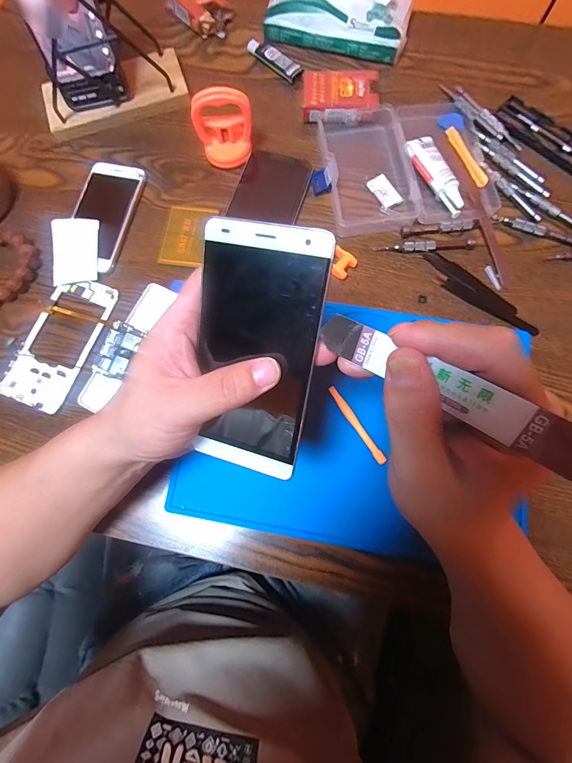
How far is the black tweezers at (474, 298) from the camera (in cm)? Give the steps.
Opposite edges: (422, 256), (538, 333)
True size across the view: about 14.4 cm
Size in the image = sqrt((538 - 422)^2 + (333 - 256)^2) = 139 px
Focal length: about 340 px
Depth = focal length * true size / size in the image = 340 * 14.4 / 139 = 35.2 cm
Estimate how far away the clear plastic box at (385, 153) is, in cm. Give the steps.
Opposite edges: (331, 191), (481, 192)
True size across the view: about 16.7 cm
Size in the image = sqrt((481 - 331)^2 + (192 - 191)^2) = 150 px
Depth = focal length * true size / size in the image = 340 * 16.7 / 150 = 37.9 cm
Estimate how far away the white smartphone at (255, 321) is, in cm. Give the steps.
Opposite edges: (271, 223), (241, 467)
True size across the view: about 14.1 cm
Size in the image = sqrt((271 - 241)^2 + (467 - 223)^2) = 246 px
Depth = focal length * true size / size in the image = 340 * 14.1 / 246 = 19.5 cm
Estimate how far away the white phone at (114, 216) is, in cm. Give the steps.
Opposite edges: (137, 168), (98, 273)
True size across the view: about 12.7 cm
Size in the image = sqrt((137 - 98)^2 + (273 - 168)^2) = 112 px
Depth = focal length * true size / size in the image = 340 * 12.7 / 112 = 38.6 cm
